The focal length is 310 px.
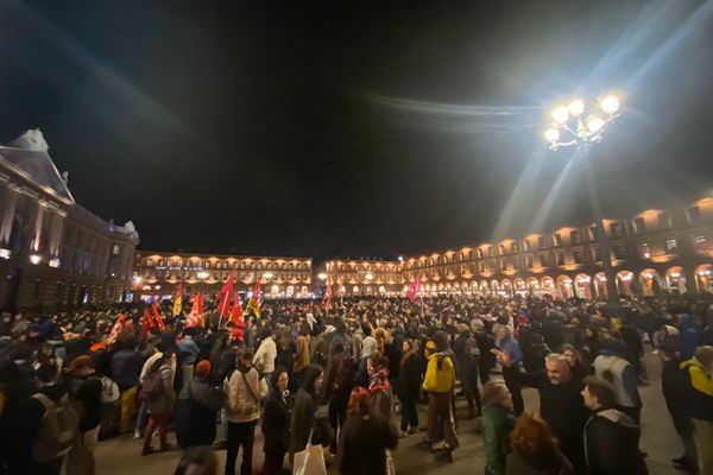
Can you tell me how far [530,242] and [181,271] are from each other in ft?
242

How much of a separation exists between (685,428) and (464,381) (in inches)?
140

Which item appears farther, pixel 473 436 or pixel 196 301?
pixel 196 301

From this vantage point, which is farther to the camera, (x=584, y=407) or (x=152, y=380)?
(x=152, y=380)

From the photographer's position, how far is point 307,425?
440cm

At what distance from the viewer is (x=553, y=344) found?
7984 mm

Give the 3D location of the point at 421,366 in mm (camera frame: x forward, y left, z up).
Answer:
(6953, -1432, -2851)

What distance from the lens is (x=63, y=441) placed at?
11.1 ft

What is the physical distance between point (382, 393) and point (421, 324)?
7.13 metres

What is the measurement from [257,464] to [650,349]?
1580 cm

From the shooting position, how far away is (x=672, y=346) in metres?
4.59

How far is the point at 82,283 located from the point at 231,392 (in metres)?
51.6

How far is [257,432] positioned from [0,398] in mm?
4341

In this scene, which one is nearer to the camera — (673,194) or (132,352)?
(132,352)

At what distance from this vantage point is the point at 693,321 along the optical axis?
9.84 m

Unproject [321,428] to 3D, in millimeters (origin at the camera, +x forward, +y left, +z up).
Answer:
(4625, 516, -2806)

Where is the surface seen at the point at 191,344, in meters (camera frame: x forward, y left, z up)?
(7.37, 3.86, -2.52)

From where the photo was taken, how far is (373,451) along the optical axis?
10.3 ft

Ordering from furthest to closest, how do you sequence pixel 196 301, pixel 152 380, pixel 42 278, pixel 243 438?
pixel 42 278 → pixel 196 301 → pixel 152 380 → pixel 243 438

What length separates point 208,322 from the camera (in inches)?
577

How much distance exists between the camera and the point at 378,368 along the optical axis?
16.4 feet

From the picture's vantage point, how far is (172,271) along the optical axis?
246 feet

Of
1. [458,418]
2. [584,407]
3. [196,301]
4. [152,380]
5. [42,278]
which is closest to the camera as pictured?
[584,407]
